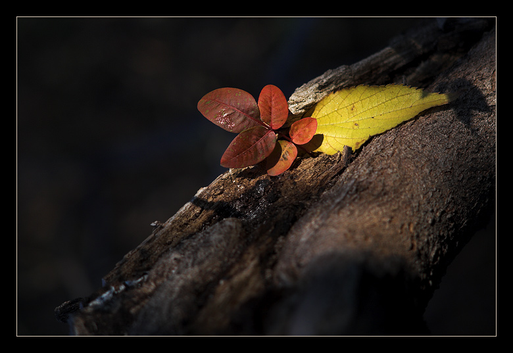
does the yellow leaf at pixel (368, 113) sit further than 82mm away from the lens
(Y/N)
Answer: Y
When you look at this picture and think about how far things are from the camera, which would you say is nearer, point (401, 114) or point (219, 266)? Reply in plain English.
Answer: point (219, 266)
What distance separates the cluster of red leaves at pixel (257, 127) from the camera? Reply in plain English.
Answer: Looks like 155mm.
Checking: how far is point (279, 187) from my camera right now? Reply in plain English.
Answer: 155mm, roughly.
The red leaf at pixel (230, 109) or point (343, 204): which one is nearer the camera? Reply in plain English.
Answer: That would be point (343, 204).
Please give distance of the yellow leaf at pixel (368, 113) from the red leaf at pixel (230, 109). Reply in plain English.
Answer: Estimated: 64mm.
